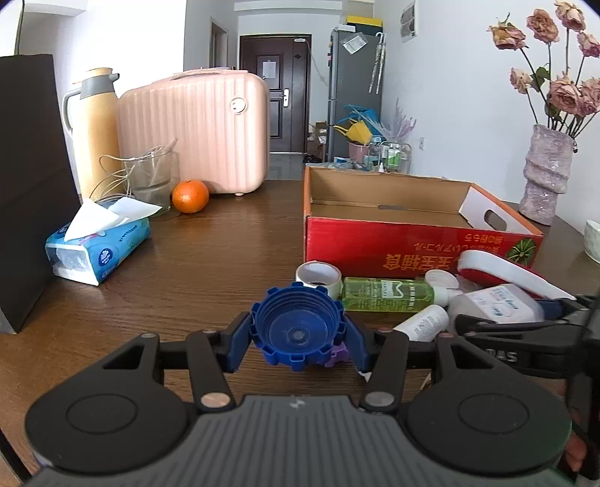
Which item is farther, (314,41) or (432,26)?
(314,41)

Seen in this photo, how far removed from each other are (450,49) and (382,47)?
152.4 cm

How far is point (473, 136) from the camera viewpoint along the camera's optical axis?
3.663 ft

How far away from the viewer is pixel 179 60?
2037mm

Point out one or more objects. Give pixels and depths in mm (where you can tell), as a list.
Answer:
- black bag [30,179]
- blue ribbed cap [296,326]: 154 mm
- thermos [96,124]: 433 mm
- tissue pack [98,244]: 270 mm
- glass jug [151,175]
- pink suitcase [195,132]: 450 mm

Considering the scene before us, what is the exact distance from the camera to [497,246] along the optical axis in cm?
28.0

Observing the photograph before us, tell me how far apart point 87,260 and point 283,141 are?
4.671m

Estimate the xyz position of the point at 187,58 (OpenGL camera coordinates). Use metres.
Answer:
(-1.090, 1.891, -2.134)

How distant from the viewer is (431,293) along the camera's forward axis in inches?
9.61

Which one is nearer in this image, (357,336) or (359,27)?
(357,336)

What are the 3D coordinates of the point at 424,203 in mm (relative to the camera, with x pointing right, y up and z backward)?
(240, 88, -491)

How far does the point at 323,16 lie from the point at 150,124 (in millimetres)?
4629

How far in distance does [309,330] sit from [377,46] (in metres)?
3.212

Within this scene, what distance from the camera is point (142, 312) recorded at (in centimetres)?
24.6

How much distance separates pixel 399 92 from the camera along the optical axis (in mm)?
2081

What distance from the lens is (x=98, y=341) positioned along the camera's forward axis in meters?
0.205

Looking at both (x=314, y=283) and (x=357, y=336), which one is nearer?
(x=357, y=336)

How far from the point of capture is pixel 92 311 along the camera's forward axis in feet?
0.777
